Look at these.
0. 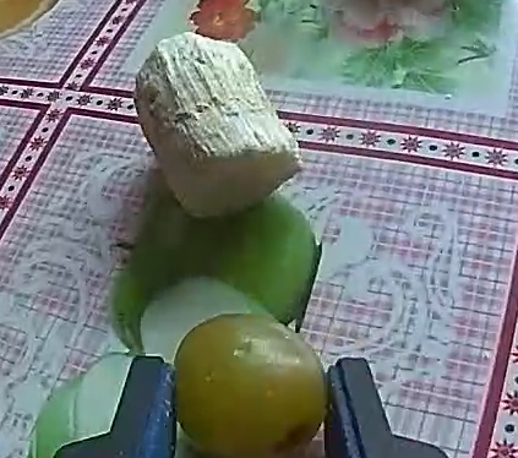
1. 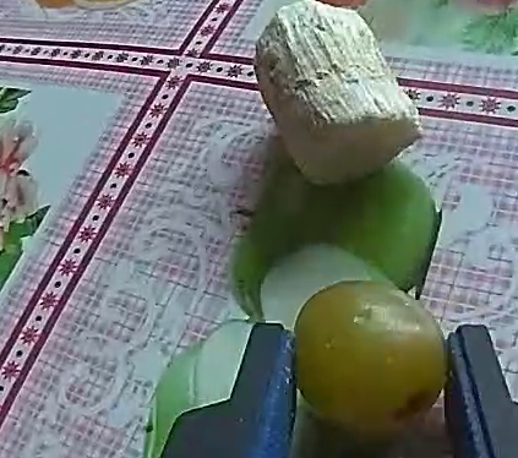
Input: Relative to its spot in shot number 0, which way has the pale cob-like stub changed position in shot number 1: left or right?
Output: right
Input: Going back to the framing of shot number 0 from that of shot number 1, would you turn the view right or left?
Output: right
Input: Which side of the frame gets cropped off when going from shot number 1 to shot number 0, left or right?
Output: left
